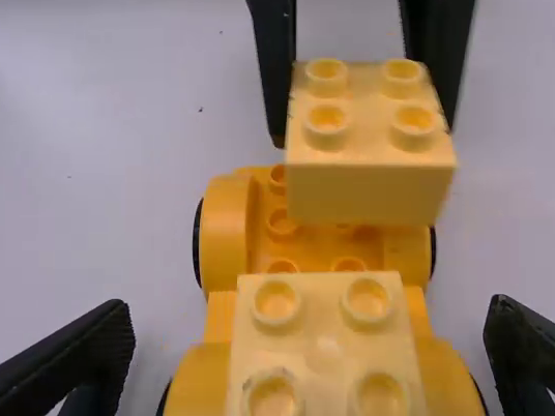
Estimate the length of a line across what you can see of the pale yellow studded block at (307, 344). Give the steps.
Actual size: about 3.0 cm
Opposite edges: (232, 344), (413, 344)
Size in pixels = 413 - 232 = 181 px
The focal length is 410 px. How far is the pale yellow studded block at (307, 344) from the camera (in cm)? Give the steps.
Depth = focal length * actual size / size in pixels = 410 * 3.0 / 181 = 6.8 cm
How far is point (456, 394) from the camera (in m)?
0.07
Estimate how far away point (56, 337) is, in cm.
7.2
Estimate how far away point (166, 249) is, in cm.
13.0
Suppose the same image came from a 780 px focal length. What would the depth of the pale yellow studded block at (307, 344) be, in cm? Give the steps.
Depth = focal length * actual size / size in pixels = 780 * 3.0 / 181 = 12.9 cm
